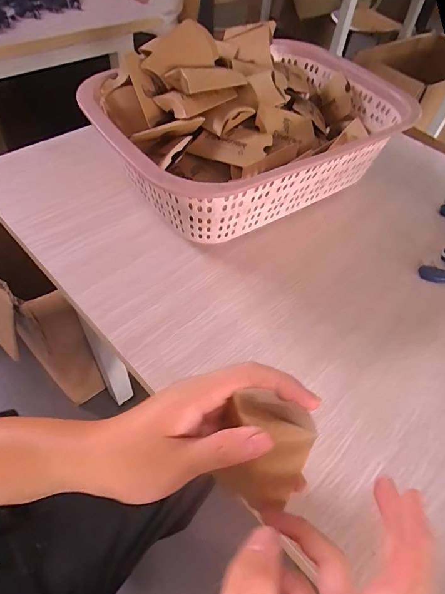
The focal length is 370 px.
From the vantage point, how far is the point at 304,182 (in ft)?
1.369

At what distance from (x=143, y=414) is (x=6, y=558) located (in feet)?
0.528

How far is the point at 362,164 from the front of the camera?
0.476 m

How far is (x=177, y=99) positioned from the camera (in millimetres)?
415

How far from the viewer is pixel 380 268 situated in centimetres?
43.3

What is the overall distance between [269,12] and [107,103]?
2.413 metres

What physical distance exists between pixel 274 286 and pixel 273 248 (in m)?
0.058

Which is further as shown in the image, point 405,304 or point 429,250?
point 429,250

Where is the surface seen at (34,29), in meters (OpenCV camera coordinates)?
(-0.460, -0.654, 0.903)

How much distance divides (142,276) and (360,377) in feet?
0.788

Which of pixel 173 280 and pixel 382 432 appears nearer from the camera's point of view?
pixel 382 432

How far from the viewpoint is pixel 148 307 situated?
377 millimetres

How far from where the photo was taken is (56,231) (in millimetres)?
432

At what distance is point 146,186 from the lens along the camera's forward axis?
1.388 ft

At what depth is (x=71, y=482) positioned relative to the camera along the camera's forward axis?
9.31 inches

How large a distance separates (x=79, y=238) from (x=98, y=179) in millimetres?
114

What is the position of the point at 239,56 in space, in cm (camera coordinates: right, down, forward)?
(2.3, -32.5, 50.2)

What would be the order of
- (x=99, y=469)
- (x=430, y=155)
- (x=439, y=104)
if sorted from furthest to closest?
(x=439, y=104), (x=430, y=155), (x=99, y=469)

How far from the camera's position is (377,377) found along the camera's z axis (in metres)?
0.348

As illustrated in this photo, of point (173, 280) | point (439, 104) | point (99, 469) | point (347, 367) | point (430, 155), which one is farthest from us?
point (439, 104)

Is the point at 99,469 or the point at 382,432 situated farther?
the point at 382,432

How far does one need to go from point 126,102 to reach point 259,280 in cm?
27.1

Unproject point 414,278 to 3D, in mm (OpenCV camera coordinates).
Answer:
(220, -22, 430)
